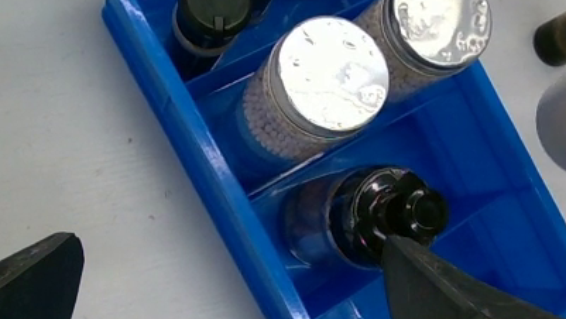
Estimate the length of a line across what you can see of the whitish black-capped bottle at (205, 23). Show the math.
Actual size ≈ 3.5 cm
Opposite edges: (178, 2), (230, 43)
Size in the image = sqrt((230 - 178)^2 + (43 - 2)^2) = 66 px
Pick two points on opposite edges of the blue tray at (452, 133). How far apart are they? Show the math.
Actual size ≈ 20.4 cm
Opposite edges: (215, 220), (485, 75)
Size in the image = sqrt((485 - 215)^2 + (220 - 75)^2) = 306 px
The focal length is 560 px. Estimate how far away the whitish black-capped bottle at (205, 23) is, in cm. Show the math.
Distance = focal length * actual size / size in the image = 560 * 3.5 / 66 = 29.7 cm
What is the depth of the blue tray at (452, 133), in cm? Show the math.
Distance = focal length * actual size / size in the image = 560 * 20.4 / 306 = 37.3 cm
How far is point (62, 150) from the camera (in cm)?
37.2
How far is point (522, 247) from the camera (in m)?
0.40
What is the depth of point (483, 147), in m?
0.39
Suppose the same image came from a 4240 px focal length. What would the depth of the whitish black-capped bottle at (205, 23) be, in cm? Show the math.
Distance = focal length * actual size / size in the image = 4240 * 3.5 / 66 = 224.8 cm
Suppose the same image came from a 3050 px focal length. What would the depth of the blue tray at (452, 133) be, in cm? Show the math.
Distance = focal length * actual size / size in the image = 3050 * 20.4 / 306 = 203.3 cm
